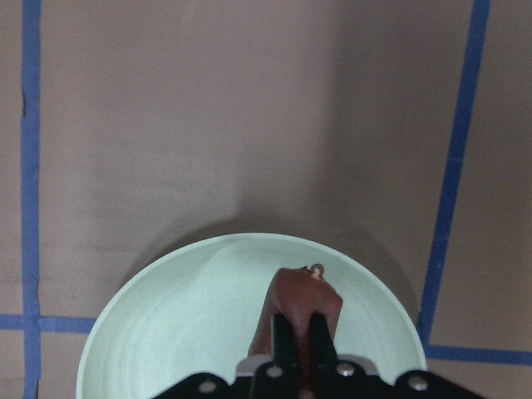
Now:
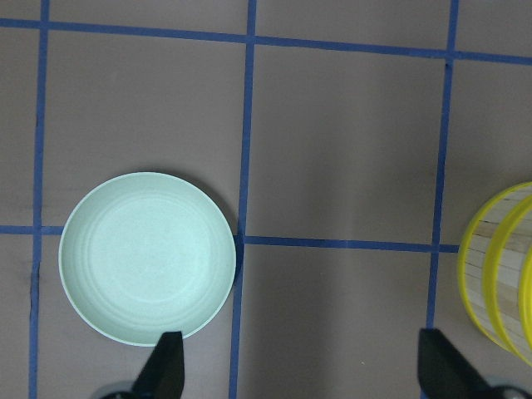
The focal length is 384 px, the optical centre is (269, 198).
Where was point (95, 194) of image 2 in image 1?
[151, 274]
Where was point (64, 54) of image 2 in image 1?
out of view
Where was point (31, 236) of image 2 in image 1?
[20, 333]
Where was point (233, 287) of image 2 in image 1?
out of view
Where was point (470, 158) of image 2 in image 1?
out of view
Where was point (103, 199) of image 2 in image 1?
[165, 277]
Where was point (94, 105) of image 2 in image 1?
[145, 77]
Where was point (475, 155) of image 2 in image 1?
out of view
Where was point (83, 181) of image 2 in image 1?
[122, 233]
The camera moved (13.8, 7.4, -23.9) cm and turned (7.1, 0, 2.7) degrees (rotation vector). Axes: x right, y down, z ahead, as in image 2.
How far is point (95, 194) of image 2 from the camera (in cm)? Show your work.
Same point in image 1: (151, 274)
Lens distortion: small
Without the rotation = (151, 274) rotated by (-7.1, 0, -2.7) degrees = (152, 331)
Disparity in y = 331 - 194 = 137 px
Pixels from centre = 331 - 198 = 133 px
Depth = (focal length * move down - pixels from centre * move ahead) / disparity = (384 * 7.4 - 133 * (-23.9)) / 137 = (2841.6 - (-3178.7)) / 137 = 6020.3 / 137 = 43.9 cm
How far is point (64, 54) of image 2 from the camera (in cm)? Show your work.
Same point in image 1: out of view, so can't triangulate
Estimated depth ~ 45.7 cm
